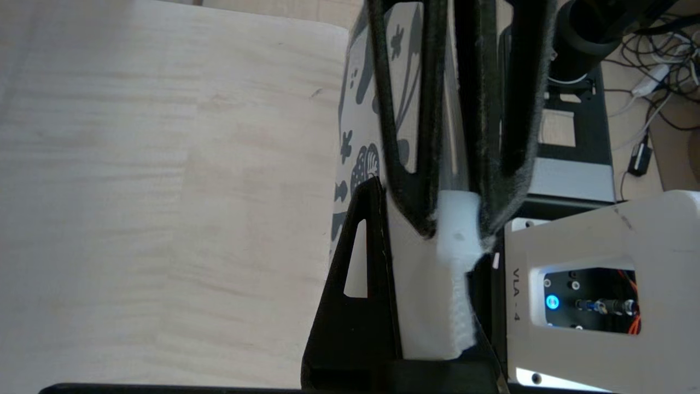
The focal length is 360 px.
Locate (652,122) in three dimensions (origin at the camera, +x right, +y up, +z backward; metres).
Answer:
(1.069, 0.278, -1.245)

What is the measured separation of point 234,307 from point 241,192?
0.080 metres

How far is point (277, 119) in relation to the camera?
0.275 metres

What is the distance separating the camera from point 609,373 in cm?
27.6

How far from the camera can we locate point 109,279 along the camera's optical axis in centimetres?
23.0

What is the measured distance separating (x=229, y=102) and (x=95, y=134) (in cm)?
9.7

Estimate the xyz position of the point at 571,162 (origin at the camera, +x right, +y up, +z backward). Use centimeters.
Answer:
(29.0, 5.0, -46.4)

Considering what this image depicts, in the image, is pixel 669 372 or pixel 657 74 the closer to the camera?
pixel 669 372

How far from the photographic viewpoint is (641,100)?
4.125ft

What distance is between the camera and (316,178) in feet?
0.879

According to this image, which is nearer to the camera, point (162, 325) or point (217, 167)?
point (162, 325)

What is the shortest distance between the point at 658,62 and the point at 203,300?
1.646 m

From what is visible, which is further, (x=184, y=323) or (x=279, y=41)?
(x=279, y=41)

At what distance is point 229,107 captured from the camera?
0.272 meters

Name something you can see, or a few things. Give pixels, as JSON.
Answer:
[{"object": "white bag", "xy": [420, 295]}]

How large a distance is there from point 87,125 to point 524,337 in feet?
1.512

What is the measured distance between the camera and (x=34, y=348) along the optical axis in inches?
8.42

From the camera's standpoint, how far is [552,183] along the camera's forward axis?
0.454 m
